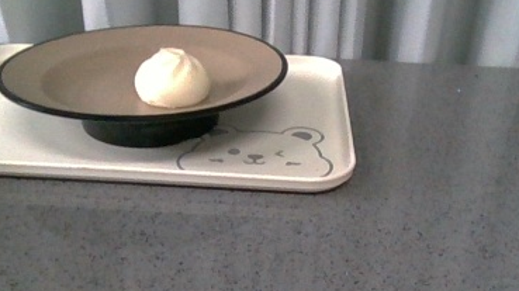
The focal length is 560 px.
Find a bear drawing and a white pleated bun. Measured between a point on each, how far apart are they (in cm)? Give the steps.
Bear drawing: pixel (258, 153), depth ≈ 42.6 cm
White pleated bun: pixel (172, 78), depth ≈ 42.6 cm
Gap in the image plane ≈ 8.7 cm
Depth gap = 42.6 - 42.6 = 0.0 cm
Straight-line distance = √(gap in the image plane² + depth gap²) = √(8.7² + 0.0²) = 8.7 cm
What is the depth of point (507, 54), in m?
0.642
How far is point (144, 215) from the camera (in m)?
0.354
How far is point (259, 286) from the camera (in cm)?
29.8
